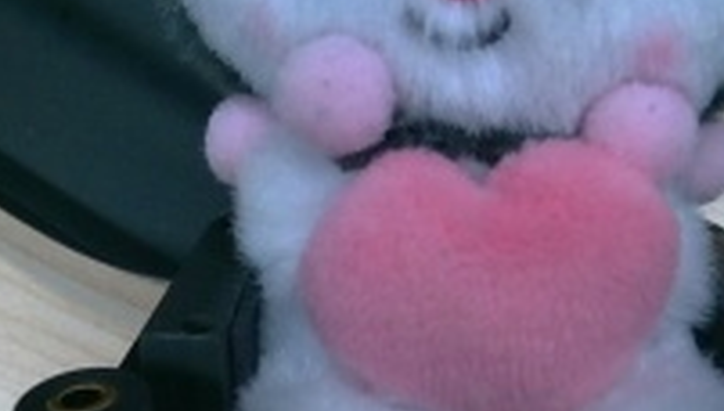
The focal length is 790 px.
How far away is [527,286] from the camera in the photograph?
67mm

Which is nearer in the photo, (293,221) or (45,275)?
(293,221)

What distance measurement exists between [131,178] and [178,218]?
17 millimetres

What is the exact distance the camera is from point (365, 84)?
7.2cm

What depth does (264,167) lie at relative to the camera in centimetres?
8.4

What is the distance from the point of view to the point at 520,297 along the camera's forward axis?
2.62 inches

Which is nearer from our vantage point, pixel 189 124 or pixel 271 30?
pixel 271 30

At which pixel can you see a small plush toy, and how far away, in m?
[470, 167], 0.075 m

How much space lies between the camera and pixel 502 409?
0.224 feet

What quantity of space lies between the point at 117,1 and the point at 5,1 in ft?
0.10

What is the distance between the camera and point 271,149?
0.08 meters

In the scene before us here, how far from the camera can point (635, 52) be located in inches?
2.81

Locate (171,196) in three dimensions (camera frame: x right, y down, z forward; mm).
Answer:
(-52, -2, 218)

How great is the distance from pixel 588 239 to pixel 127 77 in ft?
0.60

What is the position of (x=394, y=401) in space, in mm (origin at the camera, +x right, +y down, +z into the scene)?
(3, 18, 71)

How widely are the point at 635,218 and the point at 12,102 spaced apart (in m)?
0.20

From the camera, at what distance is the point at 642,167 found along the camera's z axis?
7.3 cm
